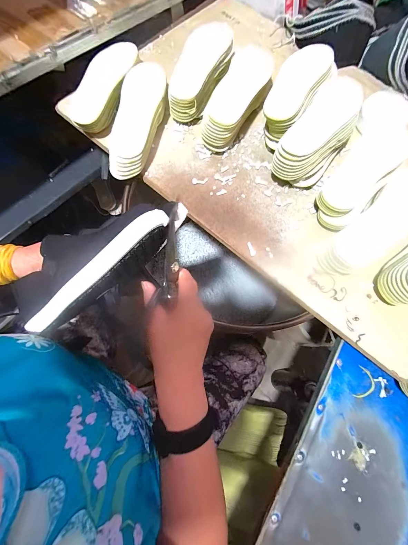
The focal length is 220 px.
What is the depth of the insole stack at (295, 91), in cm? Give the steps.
Edge pixels: (331, 48), (264, 135)
Actual span ≈ 22.9 cm
Span in pixels = √((331 − 264)² + (135 − 48)²) = 110 px
Depth = focal length × actual span ÷ span in pixels = 220 × 22.9 ÷ 110 = 45.8 cm
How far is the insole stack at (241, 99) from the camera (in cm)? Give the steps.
Edge pixels: (264, 50), (207, 149)
Actual span ≈ 23.6 cm
Span in pixels = √((264 − 207)² + (149 − 50)²) = 114 px
Depth = focal length × actual span ÷ span in pixels = 220 × 23.6 ÷ 114 = 45.5 cm
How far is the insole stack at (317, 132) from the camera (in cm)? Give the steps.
Edge pixels: (356, 80), (281, 181)
Actual span ≈ 25.3 cm
Span in pixels = √((356 − 281)² + (181 − 80)²) = 126 px
Depth = focal length × actual span ÷ span in pixels = 220 × 25.3 ÷ 126 = 44.2 cm
